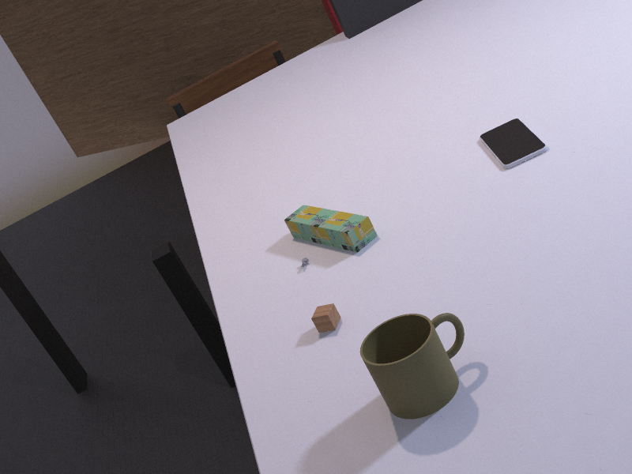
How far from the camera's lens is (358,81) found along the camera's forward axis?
2179mm

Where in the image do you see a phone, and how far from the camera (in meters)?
[513, 143], 1.519 meters

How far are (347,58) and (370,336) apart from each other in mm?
1429

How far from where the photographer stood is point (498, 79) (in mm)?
1806

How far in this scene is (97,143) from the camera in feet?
20.565

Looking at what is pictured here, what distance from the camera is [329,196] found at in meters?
1.686

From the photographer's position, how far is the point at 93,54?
18.865 ft

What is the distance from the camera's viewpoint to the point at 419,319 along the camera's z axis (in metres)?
1.075

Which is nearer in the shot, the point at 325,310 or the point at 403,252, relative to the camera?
the point at 325,310

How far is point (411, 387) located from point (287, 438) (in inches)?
7.53

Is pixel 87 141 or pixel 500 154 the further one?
pixel 87 141

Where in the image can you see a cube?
(326, 317)

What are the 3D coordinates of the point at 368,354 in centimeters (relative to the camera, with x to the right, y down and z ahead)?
(6.2, 13.8, 107.6)

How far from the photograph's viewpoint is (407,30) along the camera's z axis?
2.358 meters

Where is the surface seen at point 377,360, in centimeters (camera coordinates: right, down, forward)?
(7.3, 14.8, 109.1)

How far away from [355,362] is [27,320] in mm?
2368

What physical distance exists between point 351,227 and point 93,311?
9.250 ft

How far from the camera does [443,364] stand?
104.1 cm

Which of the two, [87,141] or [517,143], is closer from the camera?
[517,143]
